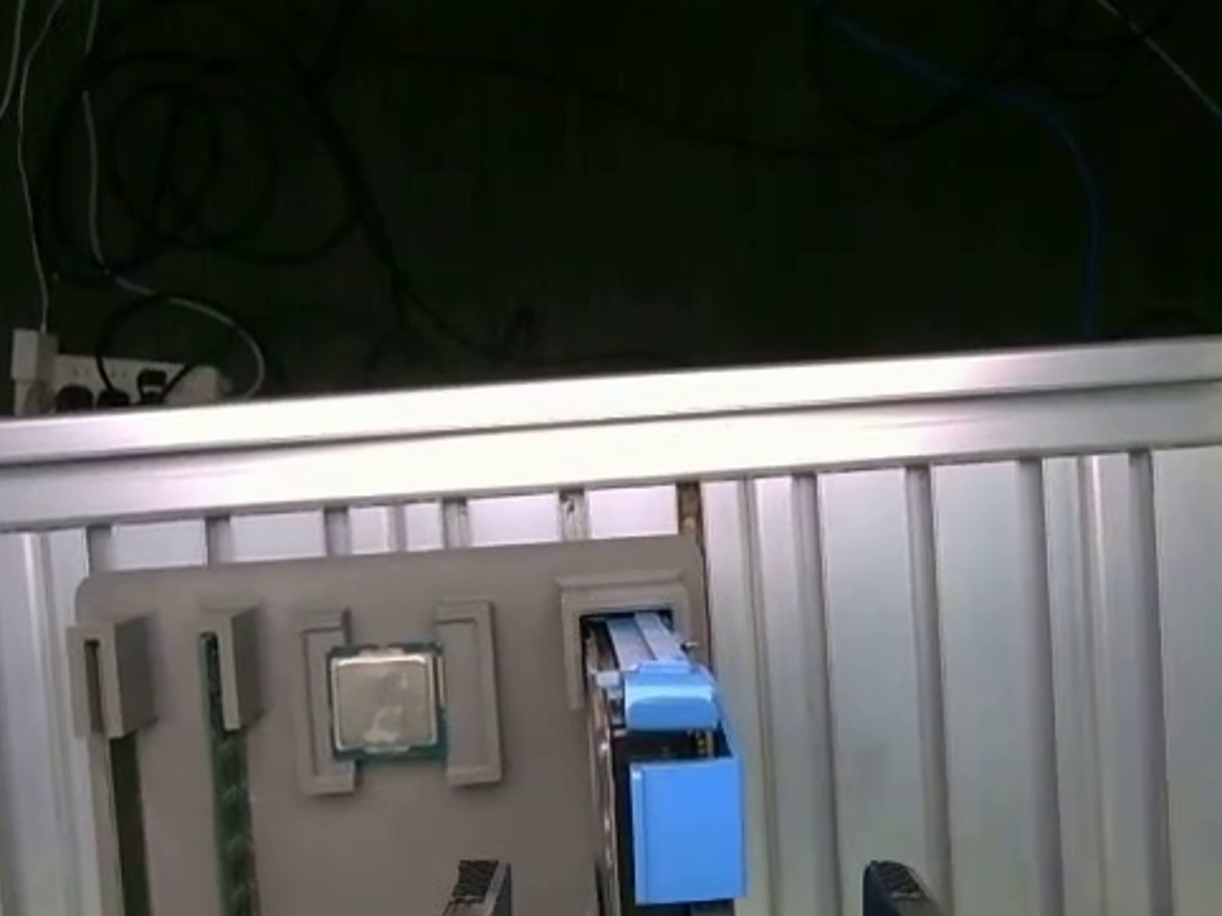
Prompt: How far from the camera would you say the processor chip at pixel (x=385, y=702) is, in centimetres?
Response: Estimated at 32.0 centimetres.

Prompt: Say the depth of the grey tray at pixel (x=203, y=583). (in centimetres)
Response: I'd estimate 32.8 centimetres.

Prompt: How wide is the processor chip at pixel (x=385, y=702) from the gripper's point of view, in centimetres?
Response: Approximately 3.5 centimetres.

